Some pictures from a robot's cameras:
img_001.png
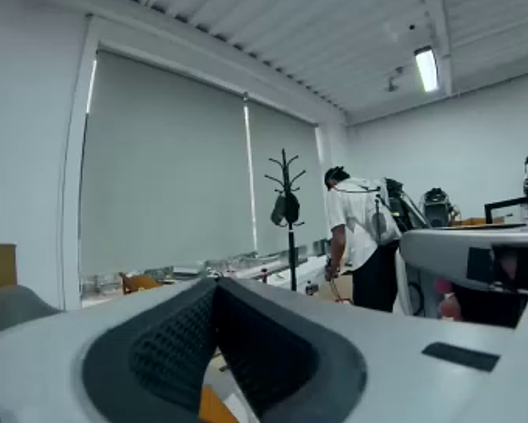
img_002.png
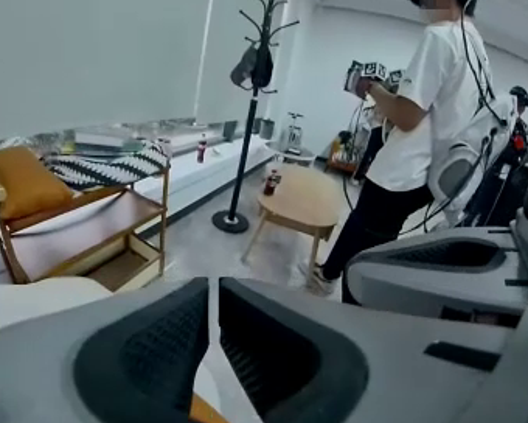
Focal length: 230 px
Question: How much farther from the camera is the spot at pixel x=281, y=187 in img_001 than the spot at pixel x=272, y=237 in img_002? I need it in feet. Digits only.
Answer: 3.7

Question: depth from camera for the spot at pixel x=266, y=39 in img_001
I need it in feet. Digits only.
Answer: 6.4

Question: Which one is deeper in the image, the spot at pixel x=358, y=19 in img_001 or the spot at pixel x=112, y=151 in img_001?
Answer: spot at pixel x=358, y=19 in img_001

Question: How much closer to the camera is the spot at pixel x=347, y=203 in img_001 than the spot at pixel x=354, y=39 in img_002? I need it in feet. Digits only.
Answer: 5.4

